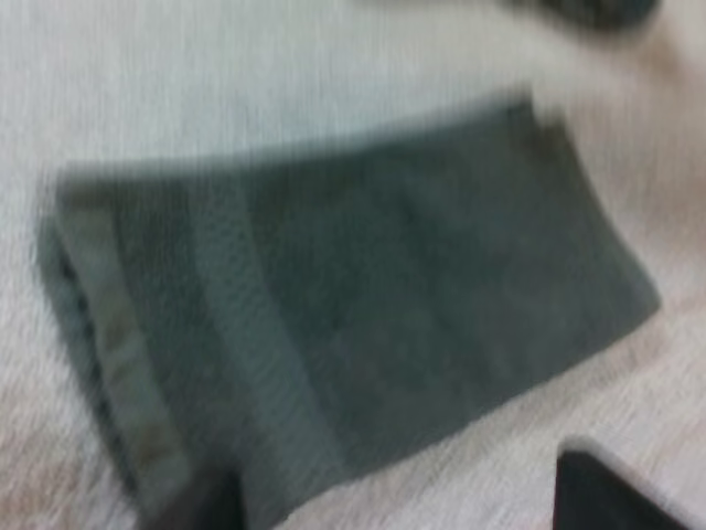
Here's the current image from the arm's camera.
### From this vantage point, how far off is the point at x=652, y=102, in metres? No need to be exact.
Its depth is about 0.41 metres.

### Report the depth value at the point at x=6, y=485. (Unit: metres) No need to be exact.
0.19 metres or so.

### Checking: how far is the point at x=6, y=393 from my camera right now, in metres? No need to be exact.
About 0.20 metres.

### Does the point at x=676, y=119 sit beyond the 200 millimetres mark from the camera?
Yes.

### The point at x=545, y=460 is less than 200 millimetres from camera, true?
No.

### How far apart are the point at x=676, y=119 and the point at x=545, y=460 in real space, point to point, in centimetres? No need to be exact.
Looks like 24 centimetres.

